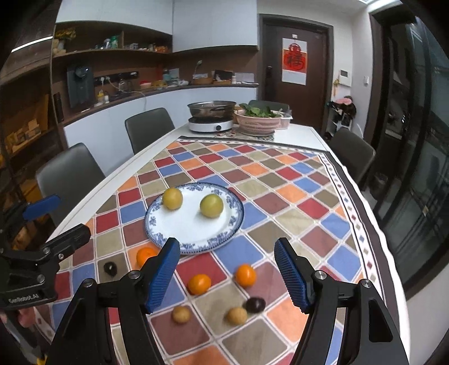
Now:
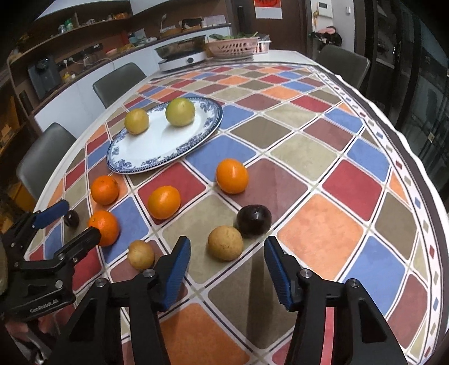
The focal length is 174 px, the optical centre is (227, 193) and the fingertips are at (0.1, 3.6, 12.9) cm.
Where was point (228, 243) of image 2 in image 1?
[240, 317]
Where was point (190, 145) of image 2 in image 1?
[218, 242]
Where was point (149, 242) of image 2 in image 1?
[186, 306]
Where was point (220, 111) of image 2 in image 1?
[242, 212]
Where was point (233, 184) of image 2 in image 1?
[247, 282]
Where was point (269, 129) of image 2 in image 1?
[276, 235]
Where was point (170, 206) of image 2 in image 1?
[203, 288]
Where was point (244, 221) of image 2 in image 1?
[250, 305]
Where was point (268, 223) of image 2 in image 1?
[263, 308]
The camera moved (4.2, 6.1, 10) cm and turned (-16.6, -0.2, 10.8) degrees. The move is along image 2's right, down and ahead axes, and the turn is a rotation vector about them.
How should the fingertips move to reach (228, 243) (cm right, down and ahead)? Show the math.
Same point in image 1: (240, 317)
Lens distortion: too large to triangulate
Depth by eye ≈ 12.4 cm
Right of the camera = (x − centre x) × depth ÷ focal length = (228 − 227) × 12.4 ÷ 174 = 0.1 cm
Down from the camera = (y − centre y) × depth ÷ focal length = (243 − 193) × 12.4 ÷ 174 = 3.6 cm
From the fingertips = (right, down, depth) − fingertips = (0.1, 3.6, 12.4) − (0.1, 3.6, 12.9) = (0.0, 0.0, -0.5) cm
Would the fingertips close on that exact spot? yes
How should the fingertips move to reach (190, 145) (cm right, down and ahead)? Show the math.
Same point in image 1: (218, 242)
Lens distortion: too large to triangulate
Depth by eye ≈ 21.4 cm
Right of the camera ≈ -4.7 cm
Down from the camera ≈ -6.2 cm
From the fingertips = (right, down, depth) − fingertips = (-4.7, -6.2, 21.4) − (0.1, 3.6, 12.9) = (-4.8, -9.8, 8.5) cm
Would the fingertips close on that exact spot? no
